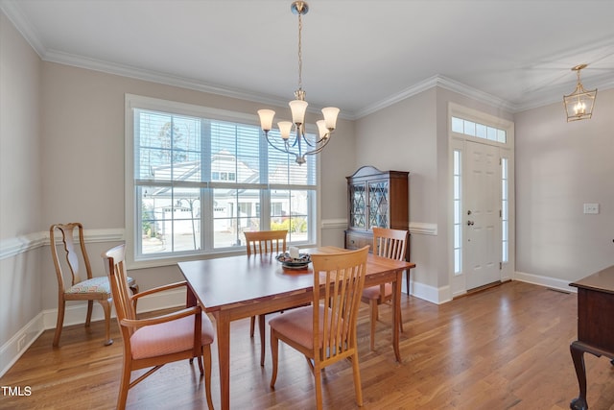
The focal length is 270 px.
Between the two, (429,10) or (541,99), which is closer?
(429,10)

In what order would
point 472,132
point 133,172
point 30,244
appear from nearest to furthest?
point 30,244
point 133,172
point 472,132

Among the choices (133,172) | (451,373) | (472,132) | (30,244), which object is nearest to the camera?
(451,373)

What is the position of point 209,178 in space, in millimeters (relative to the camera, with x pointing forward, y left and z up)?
(3469, 1236, 341)

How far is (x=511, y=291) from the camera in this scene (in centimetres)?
374

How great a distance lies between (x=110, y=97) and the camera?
9.72 feet

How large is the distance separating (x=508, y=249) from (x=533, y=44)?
2907 mm

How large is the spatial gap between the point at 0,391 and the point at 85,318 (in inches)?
42.1

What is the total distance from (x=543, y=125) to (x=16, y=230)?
6.20 metres

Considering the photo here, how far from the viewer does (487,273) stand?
3934 mm

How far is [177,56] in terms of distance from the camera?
281 centimetres

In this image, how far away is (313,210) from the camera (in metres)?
4.28

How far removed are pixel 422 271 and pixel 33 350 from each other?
3.99 metres

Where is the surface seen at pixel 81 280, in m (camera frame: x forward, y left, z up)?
(2.76, 2.28, -0.77)

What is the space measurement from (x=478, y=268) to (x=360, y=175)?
2086mm

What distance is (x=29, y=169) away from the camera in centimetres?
246

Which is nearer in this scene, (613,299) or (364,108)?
(613,299)

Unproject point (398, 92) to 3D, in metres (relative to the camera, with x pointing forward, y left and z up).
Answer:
(3.72, -1.25, 1.53)

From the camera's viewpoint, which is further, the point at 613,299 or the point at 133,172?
the point at 133,172

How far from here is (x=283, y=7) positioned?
210 centimetres

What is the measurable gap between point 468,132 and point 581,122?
55.5 inches

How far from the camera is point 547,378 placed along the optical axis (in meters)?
1.92

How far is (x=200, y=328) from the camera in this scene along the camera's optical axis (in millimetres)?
1571
